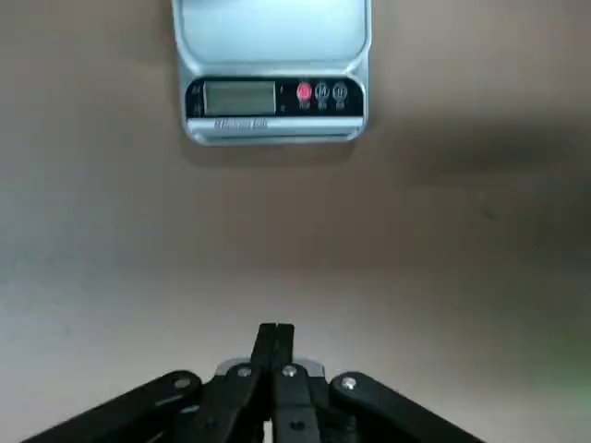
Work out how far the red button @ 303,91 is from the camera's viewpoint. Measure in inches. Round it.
11 inches.
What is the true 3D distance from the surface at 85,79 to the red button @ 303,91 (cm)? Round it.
17 centimetres.
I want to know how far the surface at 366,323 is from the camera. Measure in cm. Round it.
35 centimetres.
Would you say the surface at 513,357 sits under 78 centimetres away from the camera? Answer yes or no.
Yes.
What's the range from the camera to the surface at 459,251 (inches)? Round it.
14 inches.
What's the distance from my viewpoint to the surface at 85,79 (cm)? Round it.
28 centimetres.
